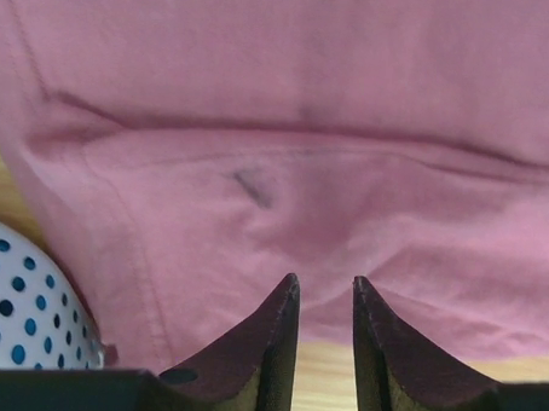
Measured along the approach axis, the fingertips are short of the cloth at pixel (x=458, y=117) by 5.0 centimeters.
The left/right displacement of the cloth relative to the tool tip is 4.5 centimeters right.
